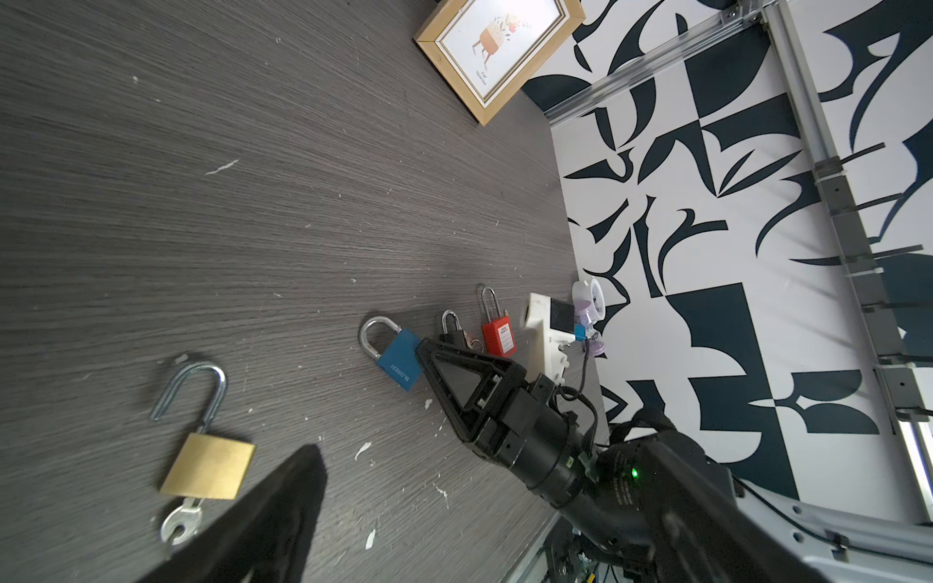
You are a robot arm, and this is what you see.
With one ping from a sonar on the camera, would it pick up the echo off the blue padlock at pixel column 399, row 360 before the one off the brass padlock at pixel column 208, row 467?
Answer:
No
If your gaze crosses the photo side to side and lands on the blue padlock at pixel column 399, row 360 later than the brass padlock at pixel column 208, row 467, which edge is it heading toward, right or left?
Answer:
Right
Suppose you tipped the photo onto its side so its top edge faced right. Which of the brass padlock at pixel column 208, row 467 or the blue padlock at pixel column 399, row 360 would sit nearer the right edge?
Answer:
The blue padlock
After mirroring the image left-to-right, would the blue padlock at pixel column 399, row 360 sit to the right or left of the brass padlock at pixel column 208, row 467?
Answer:
Left
Someone says the brass padlock at pixel column 208, row 467 is farther from the camera than the blue padlock at pixel column 399, row 360. Are they right?
Answer:
No
